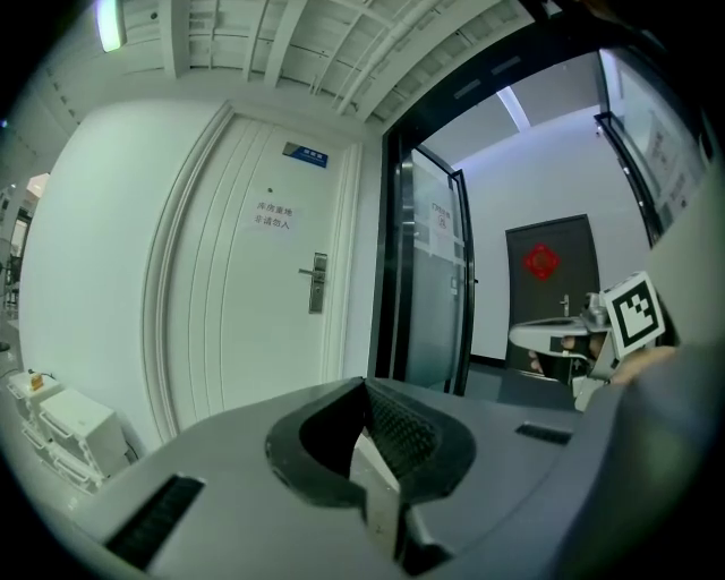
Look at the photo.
Q: Does the point at (211,231) appear closer to the camera than the point at (264,154) in this picture?
A: yes
Q: Give me the range from the camera to the point at (391,278). No need to be exact. Reply in plain English.
A: Approximately 42in.
Q: Estimate the real-world distance between the point at (488,218) and the point at (415,198). No need to be exact. Reply in plain English.
A: Straight line: 147in.
